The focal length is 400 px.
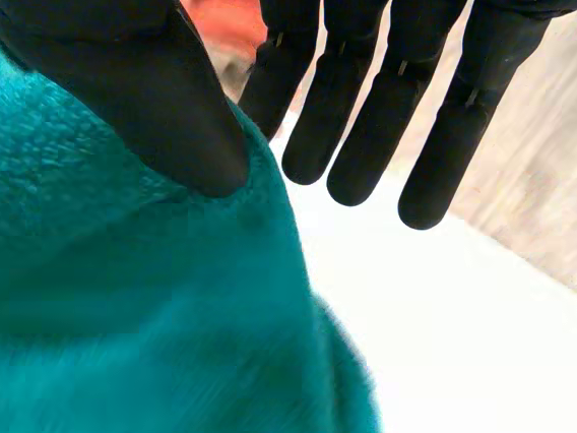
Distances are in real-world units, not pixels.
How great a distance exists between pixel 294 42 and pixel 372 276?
0.689ft

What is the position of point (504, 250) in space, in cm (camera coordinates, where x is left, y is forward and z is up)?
(-28.6, 52.1, -4.5)

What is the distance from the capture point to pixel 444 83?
1.904 ft

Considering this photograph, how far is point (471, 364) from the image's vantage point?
256 mm

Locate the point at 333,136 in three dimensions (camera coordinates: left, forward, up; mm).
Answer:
(-16, 137, 27)

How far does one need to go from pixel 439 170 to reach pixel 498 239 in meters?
0.493

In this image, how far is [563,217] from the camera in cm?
49.3

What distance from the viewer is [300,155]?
0.136 metres

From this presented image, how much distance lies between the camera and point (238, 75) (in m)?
0.399

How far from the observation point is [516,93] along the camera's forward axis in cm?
51.9

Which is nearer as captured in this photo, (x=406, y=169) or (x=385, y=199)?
(x=385, y=199)

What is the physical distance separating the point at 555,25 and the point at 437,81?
0.509ft

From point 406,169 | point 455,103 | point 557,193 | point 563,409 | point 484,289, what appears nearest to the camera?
point 455,103

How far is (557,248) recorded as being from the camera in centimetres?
50.0

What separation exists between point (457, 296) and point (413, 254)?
0.058 meters

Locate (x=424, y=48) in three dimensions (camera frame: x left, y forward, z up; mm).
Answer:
(-42, 123, 53)

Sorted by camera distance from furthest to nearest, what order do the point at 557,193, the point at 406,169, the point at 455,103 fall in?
the point at 406,169 > the point at 557,193 > the point at 455,103

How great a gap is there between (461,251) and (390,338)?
240 mm

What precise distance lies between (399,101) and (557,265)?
493 mm

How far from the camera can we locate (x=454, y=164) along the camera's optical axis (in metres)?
0.121

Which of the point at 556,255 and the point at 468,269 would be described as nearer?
the point at 468,269

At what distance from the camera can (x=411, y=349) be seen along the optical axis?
0.812 ft

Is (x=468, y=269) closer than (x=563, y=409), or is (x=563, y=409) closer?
(x=563, y=409)
